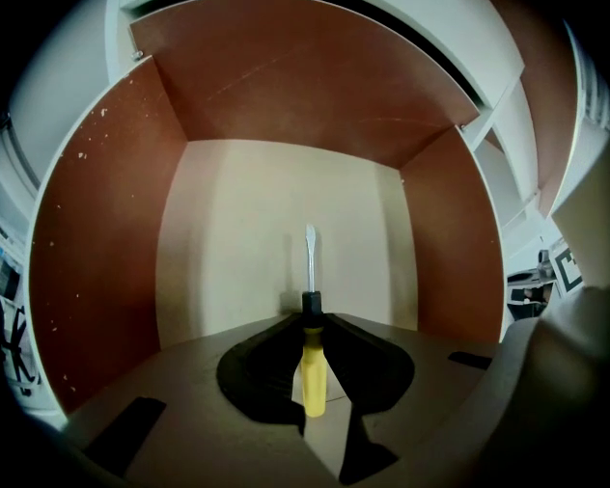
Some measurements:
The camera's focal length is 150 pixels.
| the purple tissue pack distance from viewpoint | Purple tissue pack not visible |
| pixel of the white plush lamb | Not visible |
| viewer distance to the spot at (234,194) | 12 centimeters |
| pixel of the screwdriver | (312,368) |
